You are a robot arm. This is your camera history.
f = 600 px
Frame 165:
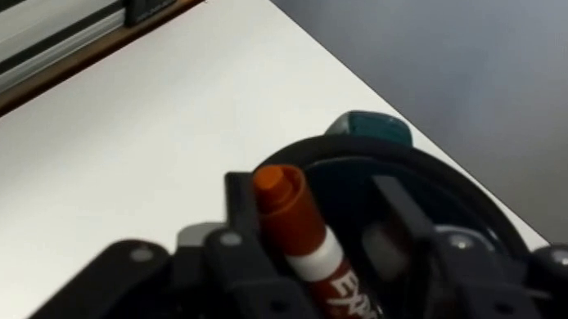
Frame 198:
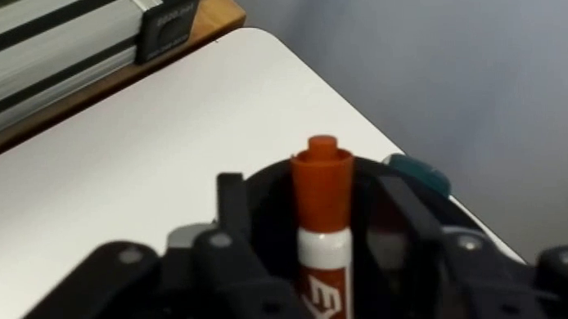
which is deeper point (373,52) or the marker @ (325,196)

As for point (373,52) and the marker @ (325,196), the farther away is point (373,52).

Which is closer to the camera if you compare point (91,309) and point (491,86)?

Of point (91,309) and point (491,86), the one in front from the camera's view is point (91,309).

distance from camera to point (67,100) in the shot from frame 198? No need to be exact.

Measured from the camera, point (67,100) in the shot from frame 198 is 0.28 meters away.

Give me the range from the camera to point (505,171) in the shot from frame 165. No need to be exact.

From where the picture was taken, point (505,171) in the shot from frame 165 is about 1.09 meters away.

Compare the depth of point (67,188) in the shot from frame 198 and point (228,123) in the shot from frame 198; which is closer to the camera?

Of point (67,188) in the shot from frame 198 and point (228,123) in the shot from frame 198, the shallower in depth is point (67,188) in the shot from frame 198.

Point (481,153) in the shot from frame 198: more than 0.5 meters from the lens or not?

yep

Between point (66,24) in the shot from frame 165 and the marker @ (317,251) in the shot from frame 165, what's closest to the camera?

Checking point (66,24) in the shot from frame 165 against the marker @ (317,251) in the shot from frame 165, the one with less depth is the marker @ (317,251) in the shot from frame 165.

